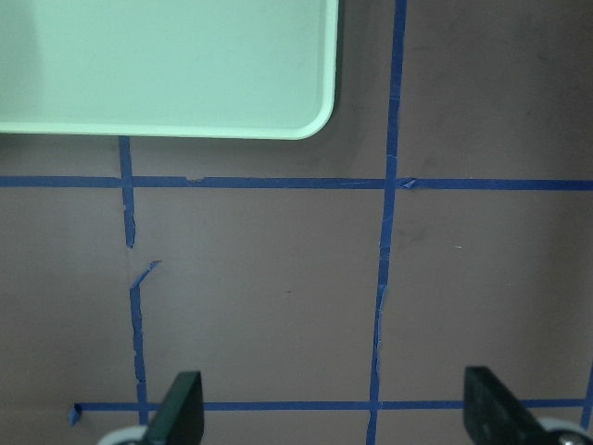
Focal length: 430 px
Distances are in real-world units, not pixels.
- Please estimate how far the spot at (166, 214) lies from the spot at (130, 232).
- 39 mm
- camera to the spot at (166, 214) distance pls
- 403 mm
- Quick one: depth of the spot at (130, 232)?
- 406 mm
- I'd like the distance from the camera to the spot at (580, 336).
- 451 mm
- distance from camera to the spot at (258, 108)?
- 382 mm
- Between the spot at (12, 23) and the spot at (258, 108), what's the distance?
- 217 mm
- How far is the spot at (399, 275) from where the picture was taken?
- 427 mm
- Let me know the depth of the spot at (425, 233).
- 417 mm
